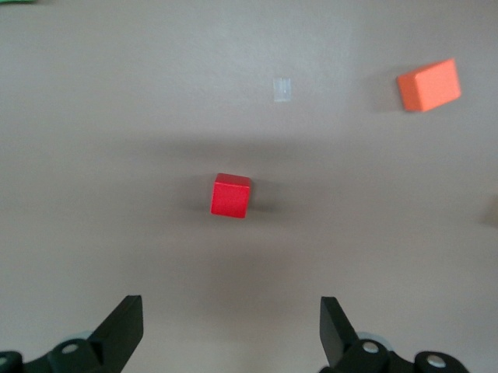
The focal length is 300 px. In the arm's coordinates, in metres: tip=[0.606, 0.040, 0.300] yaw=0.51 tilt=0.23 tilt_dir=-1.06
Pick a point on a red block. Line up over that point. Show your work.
Red block: at (230, 189)
Where the gripper would land: (244, 168)
Error right in the picture: about -0.018 m
Error up in the picture: about -0.018 m
Picture right, in the arm's axes = (cos(yaw), sin(yaw)) = (cos(0.51), sin(0.51)) = (0.873, 0.488)
Picture up, in the arm's axes = (-sin(yaw), cos(yaw)) = (-0.488, 0.873)
Move = error right * picture right + error up * picture up = -0.018 * (0.873, 0.488) + (-0.018) * (-0.488, 0.873) = (-0.007, -0.024) m
New position = tip + move = (0.606, 0.040) + (-0.007, -0.024) = (0.599, 0.016) m
Distance to move = sqrt((-0.007)^2 + (-0.024)^2) = 0.025 m
Already lined up (within 0.02 m)? 0.025 >= 0.02, so no
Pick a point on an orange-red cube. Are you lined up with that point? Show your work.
Orange-red cube: at (431, 85)
Where the gripper would land: (244, 168)
Error right in the picture: about 0.241 m
Error up in the picture: about 0.114 m
Picture right, in the arm's axes = (cos(yaw), sin(yaw)) = (cos(0.51), sin(0.51)) = (0.873, 0.488)
Picture up, in the arm's axes = (-sin(yaw), cos(yaw)) = (-0.488, 0.873)
Move = error right * picture right + error up * picture up = 0.241 * (0.873, 0.488) + 0.114 * (-0.488, 0.873) = (0.155, 0.217) m
New position = tip + move = (0.606, 0.040) + (0.155, 0.217) = (0.761, 0.257) m
Distance to move = sqrt(0.155^2 + 0.217^2) = 0.267 m
Lined up (within 0.02 m)? 0.267 >= 0.02, so no
